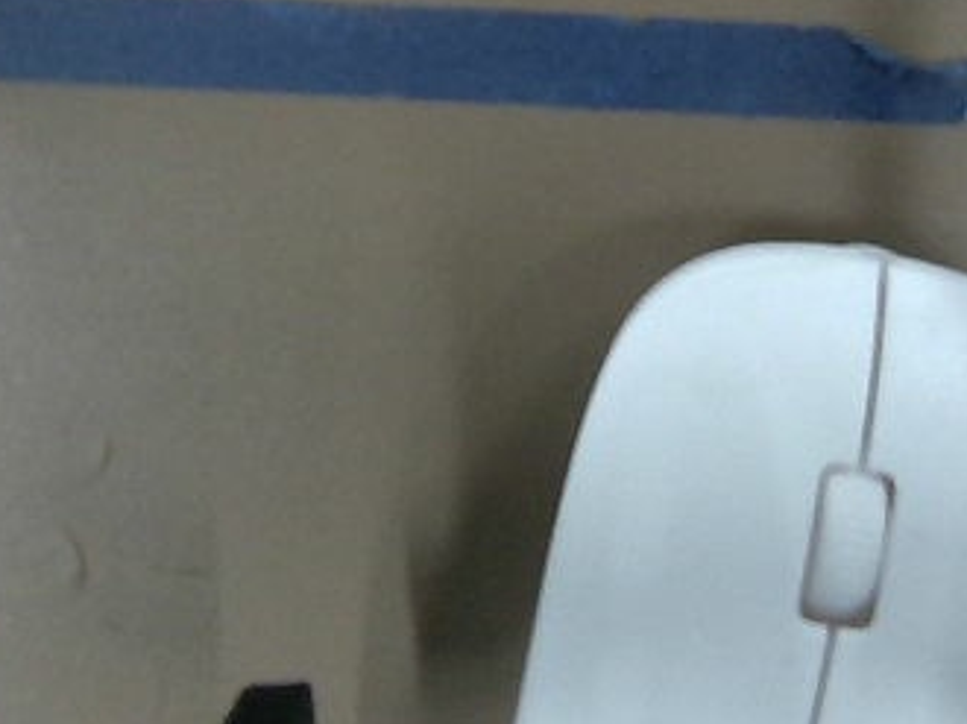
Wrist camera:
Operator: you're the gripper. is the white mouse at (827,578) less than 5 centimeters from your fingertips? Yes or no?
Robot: yes
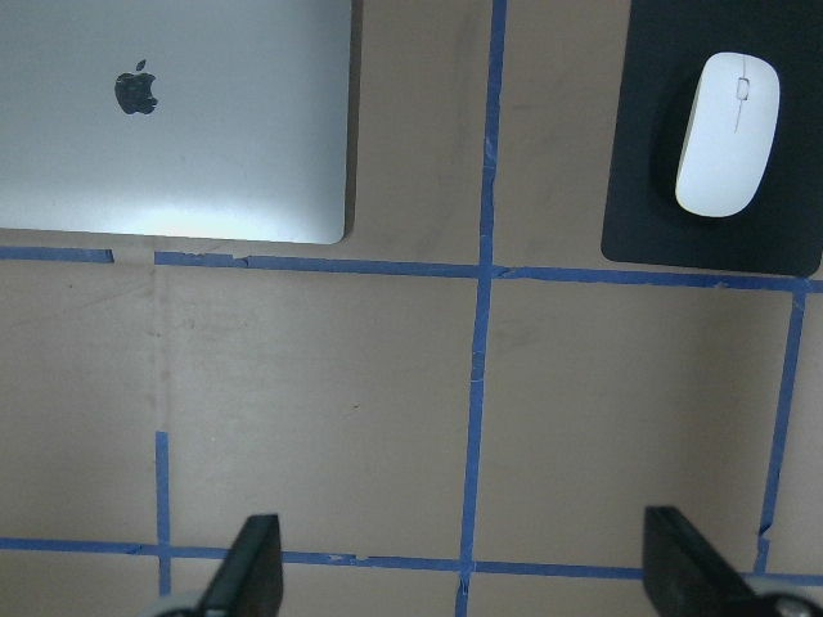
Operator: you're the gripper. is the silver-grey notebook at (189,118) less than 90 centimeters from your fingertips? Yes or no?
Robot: yes
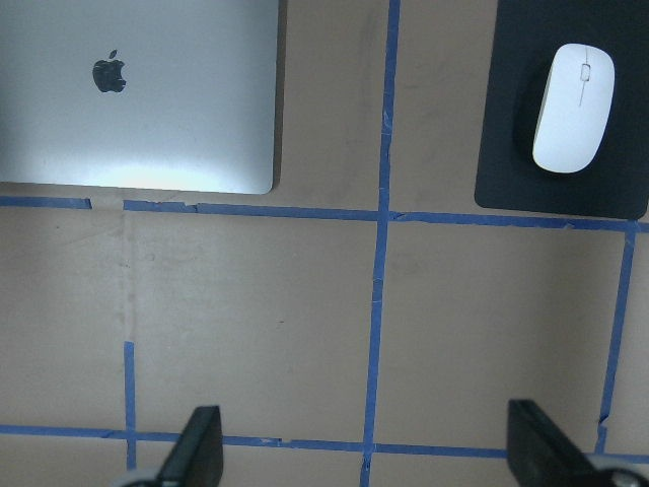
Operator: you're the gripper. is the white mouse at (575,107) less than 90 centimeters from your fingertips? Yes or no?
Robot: yes
